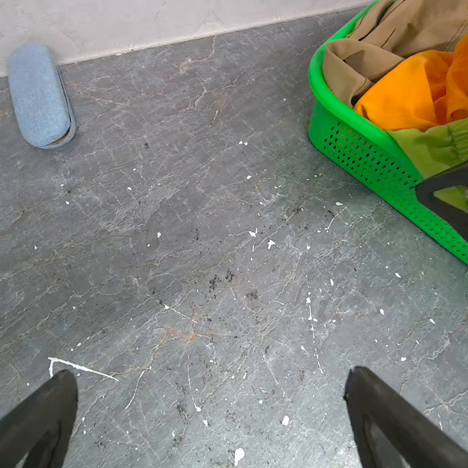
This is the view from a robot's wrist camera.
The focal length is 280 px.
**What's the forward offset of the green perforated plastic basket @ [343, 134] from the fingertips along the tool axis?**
0.281 m

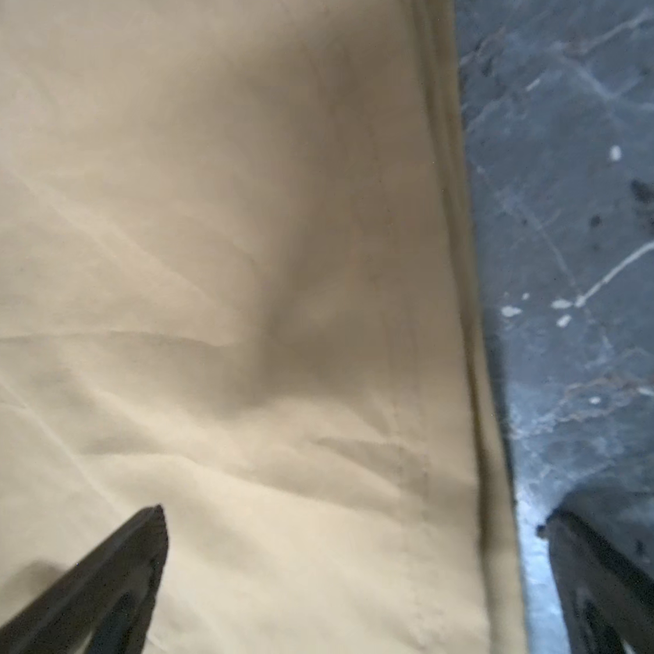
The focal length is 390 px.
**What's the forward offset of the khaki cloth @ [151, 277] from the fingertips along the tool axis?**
0.037 m

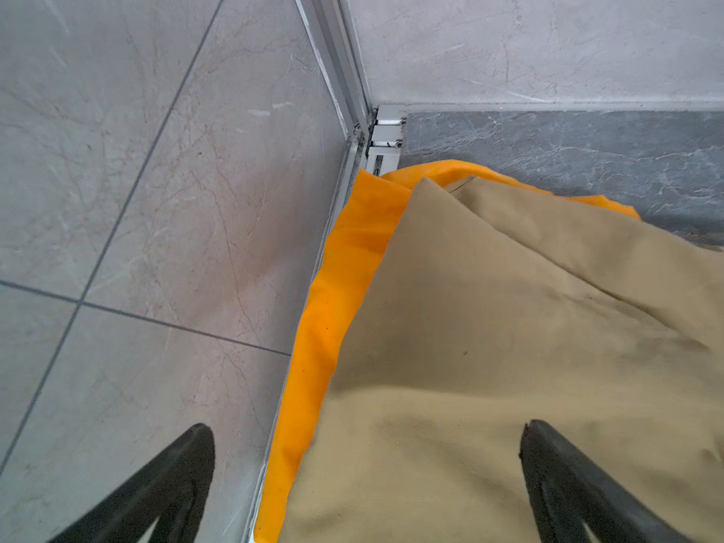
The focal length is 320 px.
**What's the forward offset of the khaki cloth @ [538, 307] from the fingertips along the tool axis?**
0.078 m

